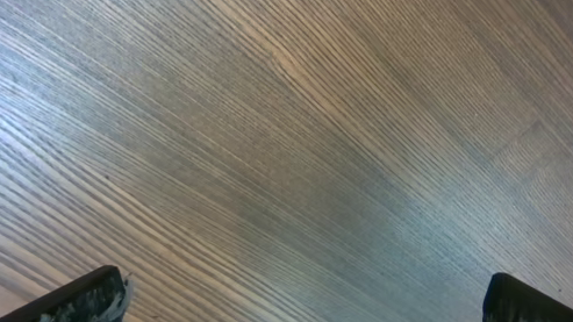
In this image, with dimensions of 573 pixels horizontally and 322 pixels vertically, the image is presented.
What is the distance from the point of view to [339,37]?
221 millimetres

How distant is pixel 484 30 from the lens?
0.225 metres

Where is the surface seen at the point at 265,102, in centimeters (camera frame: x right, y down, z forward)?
(-1.2, -3.6, 23.3)

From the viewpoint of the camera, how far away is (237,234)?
0.882 ft

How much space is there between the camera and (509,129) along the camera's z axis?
253mm

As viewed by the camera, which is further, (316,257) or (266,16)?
(316,257)

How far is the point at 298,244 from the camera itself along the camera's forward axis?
27.6 cm

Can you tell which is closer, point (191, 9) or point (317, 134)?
point (191, 9)

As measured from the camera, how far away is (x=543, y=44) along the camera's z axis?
231mm

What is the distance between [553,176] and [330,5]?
211 millimetres

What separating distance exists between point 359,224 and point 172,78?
16.1 centimetres

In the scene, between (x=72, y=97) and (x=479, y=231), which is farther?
(x=479, y=231)

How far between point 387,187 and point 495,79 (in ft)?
0.332

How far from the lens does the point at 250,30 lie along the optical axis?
0.216 m

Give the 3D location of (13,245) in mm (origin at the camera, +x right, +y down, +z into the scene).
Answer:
(-180, 56, 260)

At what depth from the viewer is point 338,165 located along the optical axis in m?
0.254

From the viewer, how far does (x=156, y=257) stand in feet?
0.891

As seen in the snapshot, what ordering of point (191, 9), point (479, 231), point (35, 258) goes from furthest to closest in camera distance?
point (479, 231)
point (35, 258)
point (191, 9)

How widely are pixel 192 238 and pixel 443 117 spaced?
190 mm

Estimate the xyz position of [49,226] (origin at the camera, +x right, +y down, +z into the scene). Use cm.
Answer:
(-15.5, 4.2, 25.6)

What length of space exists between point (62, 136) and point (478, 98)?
0.862ft

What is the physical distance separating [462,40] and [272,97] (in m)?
0.123

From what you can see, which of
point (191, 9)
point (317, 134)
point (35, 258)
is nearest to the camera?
point (191, 9)
